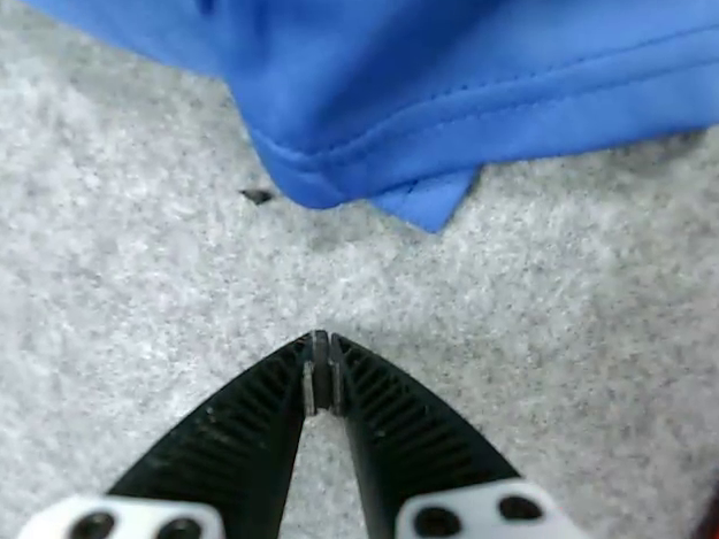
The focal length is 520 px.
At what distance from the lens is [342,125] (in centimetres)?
8.7

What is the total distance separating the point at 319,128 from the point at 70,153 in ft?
0.213

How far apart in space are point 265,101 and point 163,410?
0.082 metres

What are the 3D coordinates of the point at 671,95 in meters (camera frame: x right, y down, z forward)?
(0.056, -0.031, 0.095)

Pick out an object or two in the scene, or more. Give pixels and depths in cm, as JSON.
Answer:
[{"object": "blue shirt", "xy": [454, 85], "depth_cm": 9.2}]

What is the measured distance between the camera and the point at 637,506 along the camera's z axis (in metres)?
0.129

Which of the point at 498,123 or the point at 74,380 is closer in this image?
the point at 498,123

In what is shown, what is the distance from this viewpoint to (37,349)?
0.408 ft

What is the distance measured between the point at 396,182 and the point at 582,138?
35 mm

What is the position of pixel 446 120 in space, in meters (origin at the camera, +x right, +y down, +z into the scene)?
(0.016, -0.027, 0.095)

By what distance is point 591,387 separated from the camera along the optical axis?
4.87 inches

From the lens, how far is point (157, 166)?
11.5 centimetres

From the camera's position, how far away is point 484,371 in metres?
0.124

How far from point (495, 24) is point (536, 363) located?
0.074 m

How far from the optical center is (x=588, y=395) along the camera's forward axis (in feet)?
0.407

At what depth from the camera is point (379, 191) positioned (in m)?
0.101
